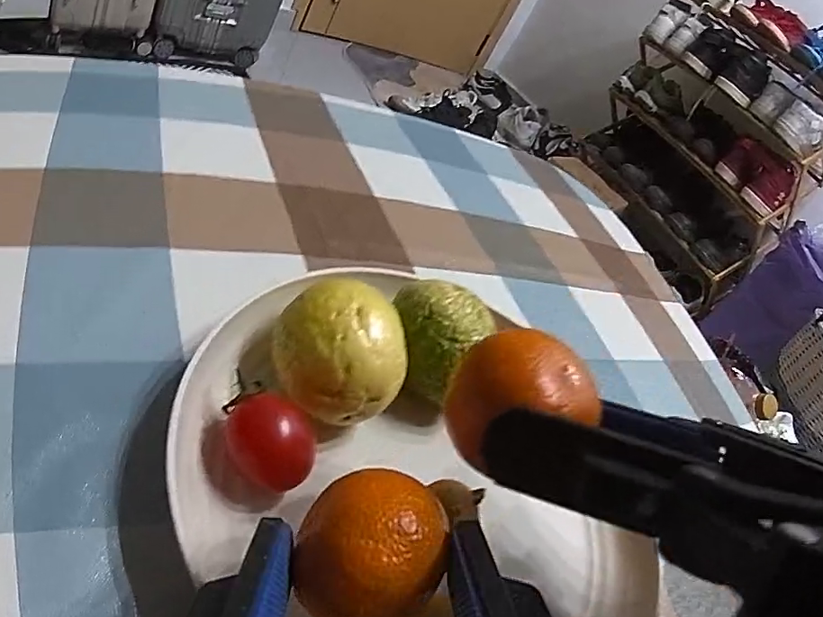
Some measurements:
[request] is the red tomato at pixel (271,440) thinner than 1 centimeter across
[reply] No.
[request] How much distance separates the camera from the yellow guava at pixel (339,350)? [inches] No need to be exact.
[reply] Roughly 7 inches.
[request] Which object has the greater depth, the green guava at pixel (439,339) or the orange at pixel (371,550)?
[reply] That would be the green guava.
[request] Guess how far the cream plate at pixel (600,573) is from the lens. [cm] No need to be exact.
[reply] Looks like 21 centimeters.
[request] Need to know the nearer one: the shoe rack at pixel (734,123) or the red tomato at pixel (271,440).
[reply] It looks like the red tomato is nearer.
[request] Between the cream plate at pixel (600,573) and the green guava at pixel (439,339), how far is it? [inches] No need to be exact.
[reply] About 5 inches apart.
